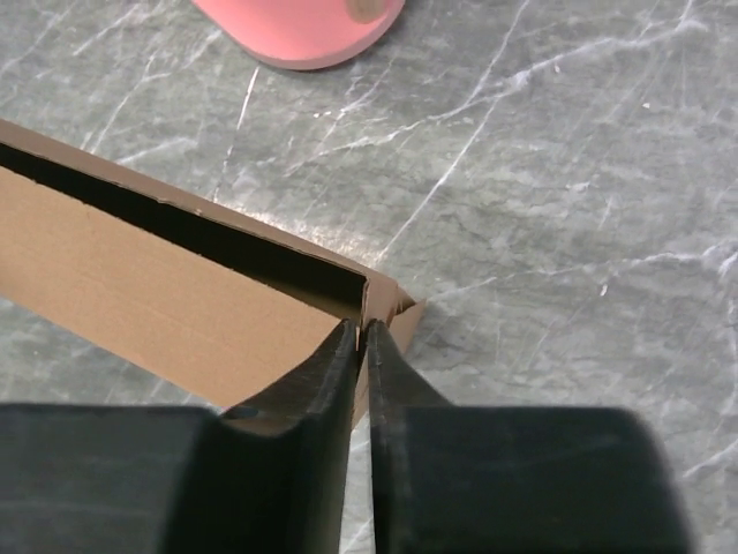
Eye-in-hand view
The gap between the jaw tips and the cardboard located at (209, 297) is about 0.083 m.
